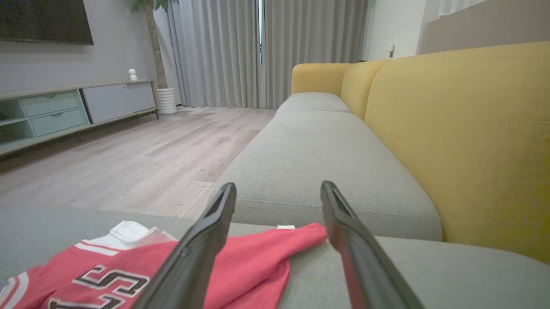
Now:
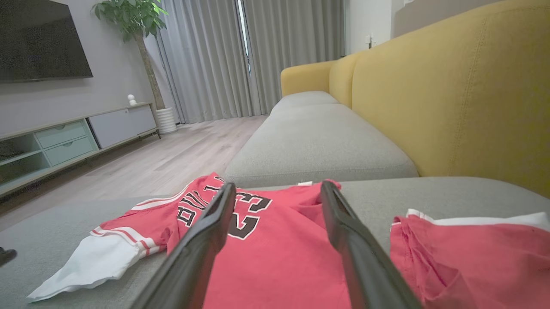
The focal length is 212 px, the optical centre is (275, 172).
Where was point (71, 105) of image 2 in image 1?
[67, 72]
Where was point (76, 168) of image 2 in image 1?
[64, 139]
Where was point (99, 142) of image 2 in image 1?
[91, 116]
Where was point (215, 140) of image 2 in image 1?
[215, 130]
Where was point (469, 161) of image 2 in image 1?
[509, 228]
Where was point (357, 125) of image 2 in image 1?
[372, 147]
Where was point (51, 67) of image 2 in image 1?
[49, 29]
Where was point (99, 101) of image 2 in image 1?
[97, 71]
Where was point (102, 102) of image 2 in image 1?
[100, 73]
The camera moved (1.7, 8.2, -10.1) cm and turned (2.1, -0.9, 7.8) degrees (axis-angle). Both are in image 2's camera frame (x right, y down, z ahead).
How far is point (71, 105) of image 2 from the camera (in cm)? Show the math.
In image 1: (67, 72)
Lens distortion: too large to triangulate
Depth by eye ≈ 210.9 cm
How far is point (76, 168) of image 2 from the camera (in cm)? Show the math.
In image 1: (64, 139)
Lens distortion: too large to triangulate
Depth by eye ≈ 214.8 cm
